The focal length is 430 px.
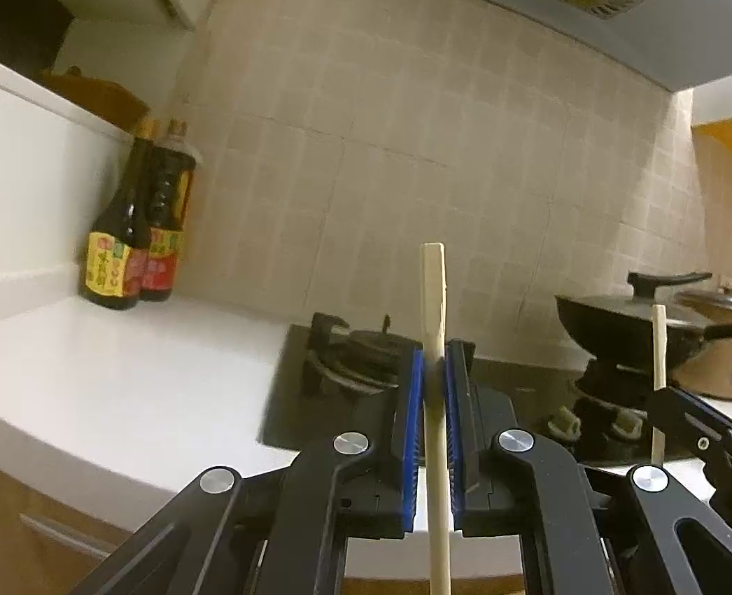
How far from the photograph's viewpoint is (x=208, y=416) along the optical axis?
1.135 ft

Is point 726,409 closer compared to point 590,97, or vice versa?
point 726,409

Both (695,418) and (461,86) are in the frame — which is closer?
(695,418)

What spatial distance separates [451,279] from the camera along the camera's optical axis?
0.836 m

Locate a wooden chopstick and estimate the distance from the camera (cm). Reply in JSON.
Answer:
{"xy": [436, 461], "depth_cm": 12.3}

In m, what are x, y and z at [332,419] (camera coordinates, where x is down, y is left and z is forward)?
(0.115, 0.034, 0.395)

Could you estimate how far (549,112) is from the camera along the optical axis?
2.637 feet

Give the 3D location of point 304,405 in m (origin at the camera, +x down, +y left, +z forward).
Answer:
(0.105, 0.062, 0.409)

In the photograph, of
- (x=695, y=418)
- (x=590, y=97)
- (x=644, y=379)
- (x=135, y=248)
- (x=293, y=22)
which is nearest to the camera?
(x=695, y=418)

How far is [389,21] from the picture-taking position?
74.3 cm

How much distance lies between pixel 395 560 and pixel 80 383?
29.1 centimetres

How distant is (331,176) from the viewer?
78.3 centimetres

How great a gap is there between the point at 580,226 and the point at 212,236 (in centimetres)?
76.5

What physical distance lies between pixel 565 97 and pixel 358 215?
0.531 metres

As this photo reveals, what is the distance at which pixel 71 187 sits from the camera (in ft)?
1.557

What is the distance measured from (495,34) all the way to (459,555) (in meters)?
0.926

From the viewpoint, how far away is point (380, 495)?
0.247 feet

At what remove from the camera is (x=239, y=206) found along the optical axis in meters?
0.772
